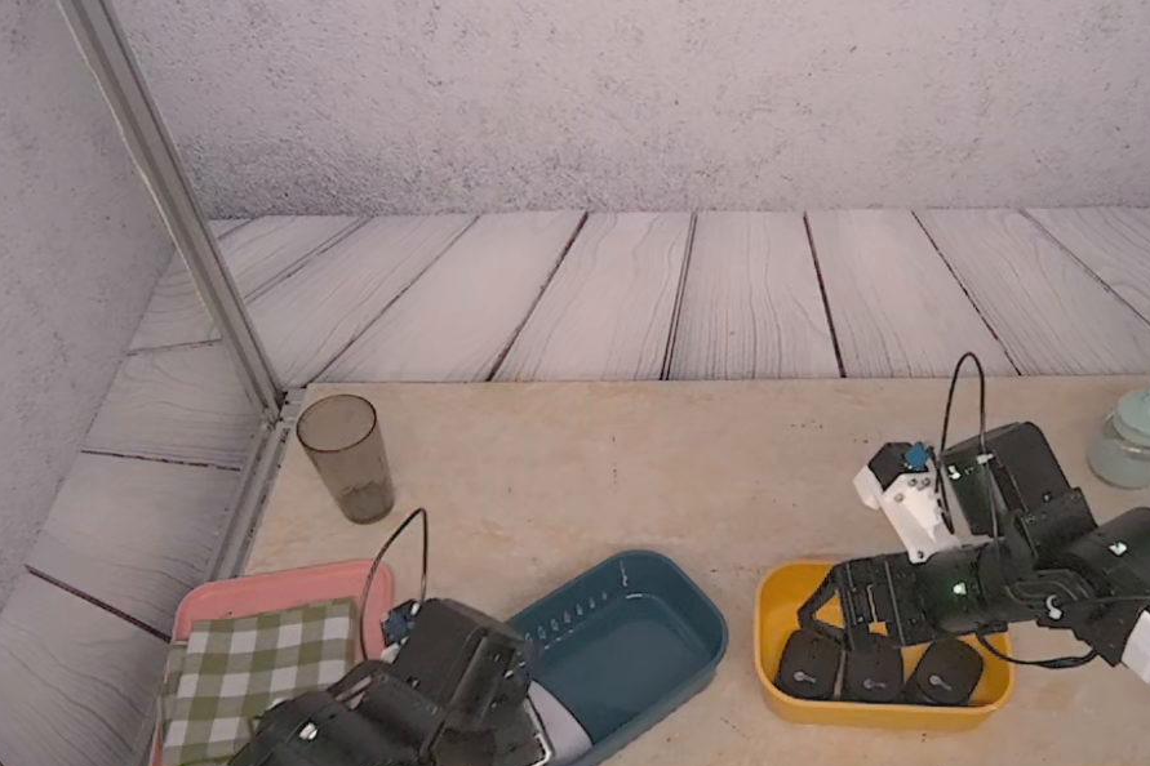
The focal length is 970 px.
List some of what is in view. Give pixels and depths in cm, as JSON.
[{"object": "brown translucent cup", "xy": [340, 433], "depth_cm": 102.0}, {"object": "pale green glass jar", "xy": [1127, 451], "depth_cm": 109.1}]
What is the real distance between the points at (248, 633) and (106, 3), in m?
0.616
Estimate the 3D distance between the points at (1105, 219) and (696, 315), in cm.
47.8
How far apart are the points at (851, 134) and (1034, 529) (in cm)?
57.1
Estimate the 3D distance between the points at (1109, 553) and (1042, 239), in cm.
66.7
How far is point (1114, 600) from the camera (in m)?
0.531
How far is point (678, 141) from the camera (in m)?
1.024
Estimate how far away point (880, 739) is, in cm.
93.7
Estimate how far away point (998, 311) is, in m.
1.196
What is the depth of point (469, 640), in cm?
56.9
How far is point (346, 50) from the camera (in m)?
0.947
